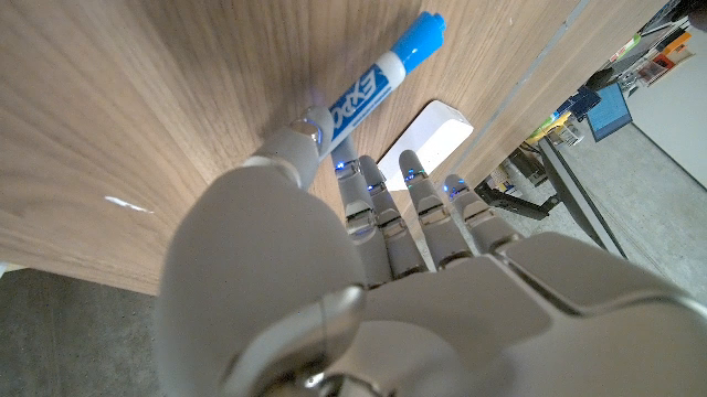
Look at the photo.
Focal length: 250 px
the depth at the point at (57, 58)? Measure in centimetres.
9.4 centimetres
